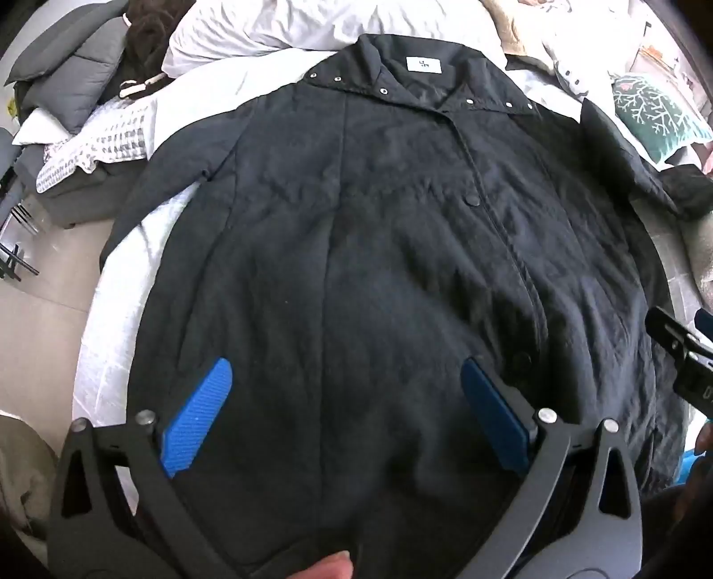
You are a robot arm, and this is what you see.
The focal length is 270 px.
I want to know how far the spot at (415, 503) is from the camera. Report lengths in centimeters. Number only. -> 11.7
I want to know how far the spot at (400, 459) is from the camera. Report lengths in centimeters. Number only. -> 13.3
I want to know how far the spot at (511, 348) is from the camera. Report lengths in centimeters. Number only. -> 14.9
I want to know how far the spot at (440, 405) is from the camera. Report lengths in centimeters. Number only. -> 14.6
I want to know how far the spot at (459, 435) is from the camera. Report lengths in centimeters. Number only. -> 13.8
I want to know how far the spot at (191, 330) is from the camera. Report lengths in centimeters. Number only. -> 16.7
